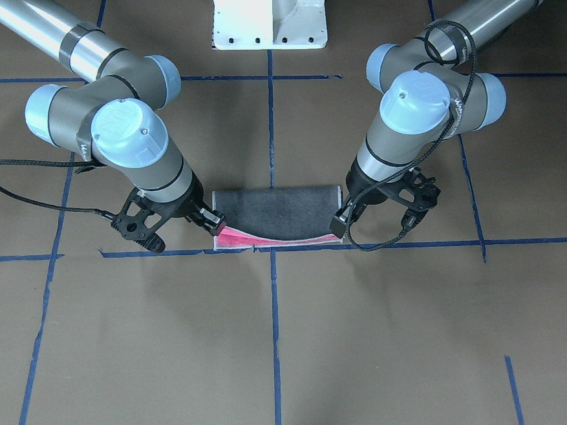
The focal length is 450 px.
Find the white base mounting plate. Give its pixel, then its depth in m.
(258, 4), 1.007 m
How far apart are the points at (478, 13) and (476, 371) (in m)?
0.586
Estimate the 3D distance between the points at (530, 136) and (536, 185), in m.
0.116
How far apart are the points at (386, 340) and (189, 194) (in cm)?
42.1
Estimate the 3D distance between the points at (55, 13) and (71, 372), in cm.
56.4
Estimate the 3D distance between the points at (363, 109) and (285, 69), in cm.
20.0
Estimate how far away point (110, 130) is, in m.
0.506
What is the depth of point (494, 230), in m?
0.872
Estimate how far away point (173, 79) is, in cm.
68.7
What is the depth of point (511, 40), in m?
1.073
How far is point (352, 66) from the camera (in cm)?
101.6
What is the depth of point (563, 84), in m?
1.022
